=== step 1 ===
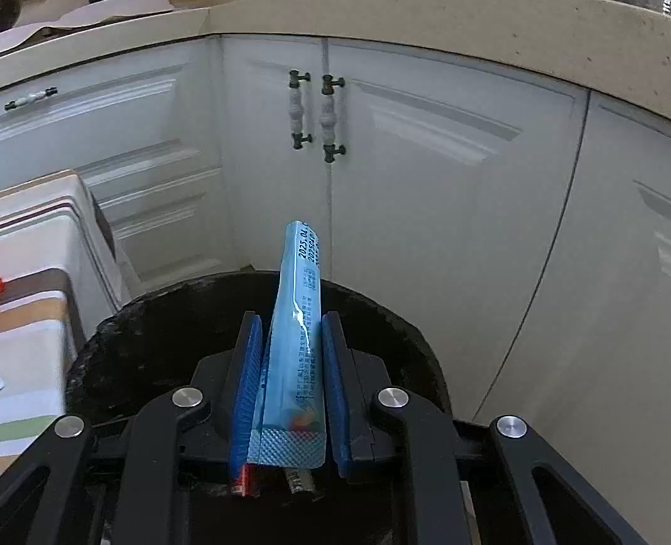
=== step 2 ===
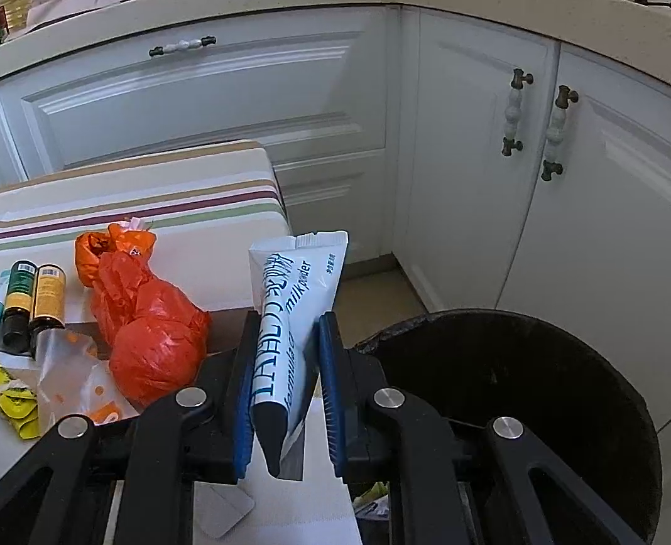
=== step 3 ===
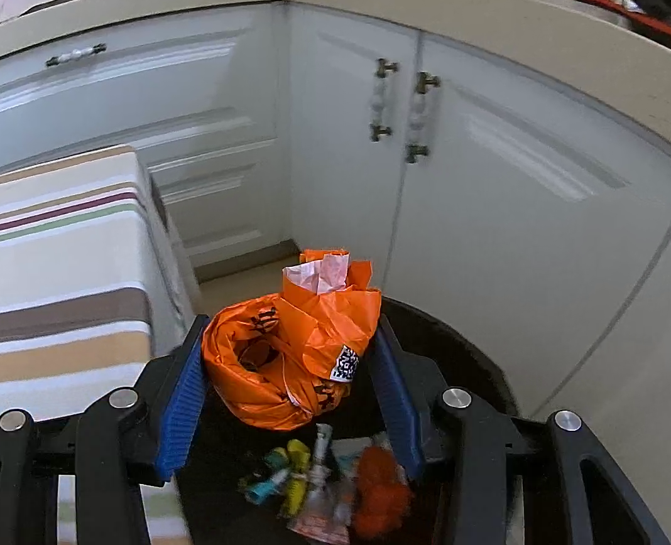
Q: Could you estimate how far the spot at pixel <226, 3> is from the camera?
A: 563 millimetres
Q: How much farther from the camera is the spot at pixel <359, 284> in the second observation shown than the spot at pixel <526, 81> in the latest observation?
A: 768 millimetres
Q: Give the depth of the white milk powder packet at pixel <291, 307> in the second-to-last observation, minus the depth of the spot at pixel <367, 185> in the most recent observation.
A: -494 millimetres
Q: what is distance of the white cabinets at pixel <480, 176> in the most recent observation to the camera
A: 400 millimetres
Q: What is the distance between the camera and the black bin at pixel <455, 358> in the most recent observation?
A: 311 millimetres
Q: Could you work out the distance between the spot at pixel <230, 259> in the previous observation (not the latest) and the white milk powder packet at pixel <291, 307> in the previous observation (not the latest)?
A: 132 millimetres
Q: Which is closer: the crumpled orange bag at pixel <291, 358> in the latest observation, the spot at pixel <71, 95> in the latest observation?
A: the crumpled orange bag at pixel <291, 358> in the latest observation
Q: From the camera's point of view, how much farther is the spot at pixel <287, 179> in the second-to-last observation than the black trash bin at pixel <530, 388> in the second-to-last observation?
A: 500 millimetres
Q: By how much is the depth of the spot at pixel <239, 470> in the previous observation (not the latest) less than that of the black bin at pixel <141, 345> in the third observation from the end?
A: 232 millimetres
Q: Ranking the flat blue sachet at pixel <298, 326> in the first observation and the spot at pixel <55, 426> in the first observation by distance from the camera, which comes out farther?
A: the flat blue sachet at pixel <298, 326> in the first observation
